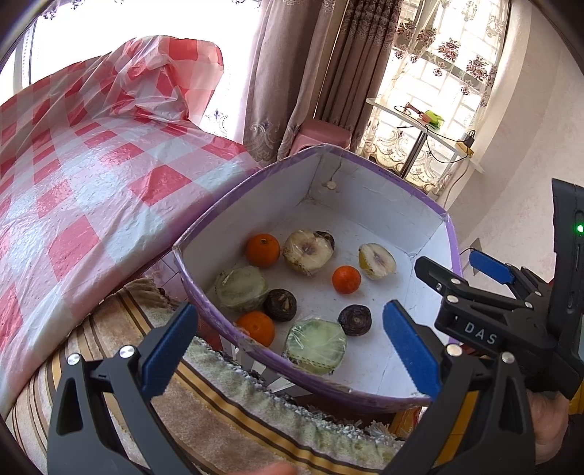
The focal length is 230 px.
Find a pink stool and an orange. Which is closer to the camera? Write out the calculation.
Pink stool: pixel (315, 132), depth ≈ 104.3 cm
Orange: pixel (258, 325), depth ≈ 21.0 cm
Comparison: 21.0 < 104.3
Answer: orange
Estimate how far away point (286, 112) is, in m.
0.977
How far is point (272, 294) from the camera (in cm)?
25.0
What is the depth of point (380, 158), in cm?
167.9
